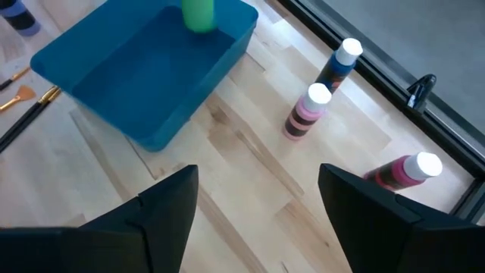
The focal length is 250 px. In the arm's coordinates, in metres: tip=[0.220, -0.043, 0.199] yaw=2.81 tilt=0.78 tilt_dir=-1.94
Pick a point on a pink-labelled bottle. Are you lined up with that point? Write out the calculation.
Pink-labelled bottle: pixel (406, 171)
Going straight down, the gripper lands at: (243, 220)
Gap right in the picture ≈ 0.174 m
Gap up in the picture ≈ 0.043 m
Picture right, in the arm's axes = (cos(yaw), sin(yaw)) = (cos(2.81), sin(2.81)) = (-0.946, 0.326)
Picture up, in the arm's axes = (-sin(yaw), cos(yaw)) = (-0.326, -0.946)
Move = gap right × picture right + gap up × picture up = 0.174 × (-0.946, 0.326) + 0.043 × (-0.326, -0.946) = (-0.179, 0.016) m
Goal = tip + move = (0.220, -0.043) + (-0.179, 0.016) = (0.041, -0.027) m
Length of the move = √((-0.179)² + 0.016²) = 0.180 m
Lined up (within 0.02 m)? 0.180 ≥ 0.02, so no
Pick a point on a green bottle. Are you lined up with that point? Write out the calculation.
Green bottle: pixel (204, 16)
Going straight down, the gripper lands at: (243, 220)
Gap right in the picture ≈ -0.059 m
Gap up in the picture ≈ 0.280 m
Picture right, in the arm's axes = (cos(yaw), sin(yaw)) = (cos(2.81), sin(2.81)) = (-0.946, 0.326)
Picture up, in the arm's axes = (-sin(yaw), cos(yaw)) = (-0.326, -0.946)
Move = gap right × picture right + gap up × picture up = -0.059 × (-0.946, 0.326) + 0.280 × (-0.326, -0.946) = (-0.035, -0.284) m
Goal = tip + move = (0.220, -0.043) + (-0.035, -0.284) = (0.185, -0.327) m
Length of the move = √((-0.035)² + (-0.284)²) = 0.286 m
Lined up (within 0.02 m)? 0.286 ≥ 0.02, so no
